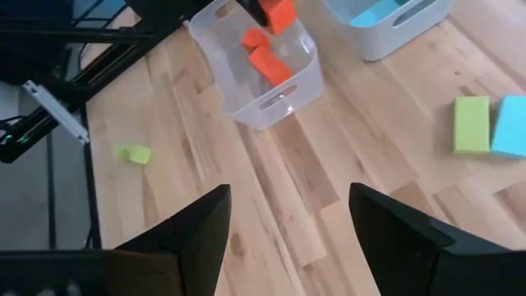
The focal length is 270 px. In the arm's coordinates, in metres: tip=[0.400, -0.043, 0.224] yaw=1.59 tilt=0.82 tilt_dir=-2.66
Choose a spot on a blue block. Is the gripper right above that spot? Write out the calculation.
Blue block: pixel (508, 143)
Spot straight below the gripper: (364, 228)
Gap right in the image ≈ 0.145 m
Gap up in the image ≈ 0.074 m
Image right, in the arm's axes = (cos(yaw), sin(yaw)) = (cos(1.59), sin(1.59)) = (-0.019, 1.000)
Image up, in the arm's axes = (-sin(yaw), cos(yaw)) = (-1.000, -0.019)
Move = gap right × image right + gap up × image up = 0.145 × (-0.019, 1.000) + 0.074 × (-1.000, -0.019) = (-0.077, 0.144) m
Goal = tip + move = (0.400, -0.043) + (-0.077, 0.144) = (0.323, 0.101) m
Length of the move = √((-0.077)² + 0.144²) = 0.163 m
Lined up (within 0.02 m)? 0.163 ≥ 0.02, so no
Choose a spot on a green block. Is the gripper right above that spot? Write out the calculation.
Green block: pixel (472, 106)
Spot straight below the gripper: (364, 228)
Gap right in the image ≈ 0.125 m
Gap up in the image ≈ 0.120 m
Image right, in the arm's axes = (cos(yaw), sin(yaw)) = (cos(1.59), sin(1.59)) = (-0.019, 1.000)
Image up, in the arm's axes = (-sin(yaw), cos(yaw)) = (-1.000, -0.019)
Move = gap right × image right + gap up × image up = 0.125 × (-0.019, 1.000) + 0.120 × (-1.000, -0.019) = (-0.122, 0.123) m
Goal = tip + move = (0.400, -0.043) + (-0.122, 0.123) = (0.278, 0.080) m
Length of the move = √((-0.122)² + 0.123²) = 0.173 m
Lined up (within 0.02 m)? 0.173 ≥ 0.02, so no
